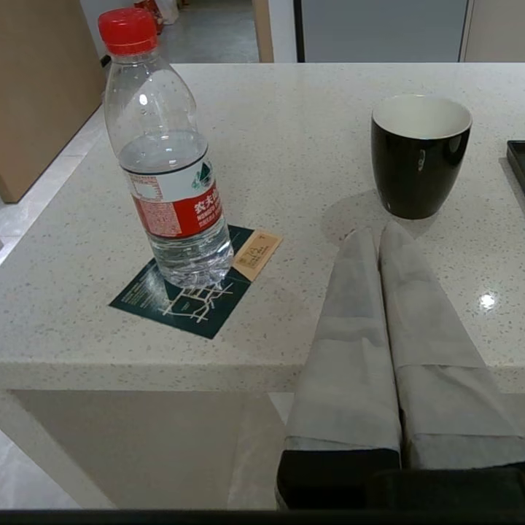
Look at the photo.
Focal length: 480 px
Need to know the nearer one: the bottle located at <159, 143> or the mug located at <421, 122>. The bottle.
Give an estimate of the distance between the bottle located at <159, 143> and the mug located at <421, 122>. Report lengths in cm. 26.4 centimetres.
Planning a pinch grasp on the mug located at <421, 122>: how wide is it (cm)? 8.0 centimetres.
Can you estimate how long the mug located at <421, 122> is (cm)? 12.0 centimetres.
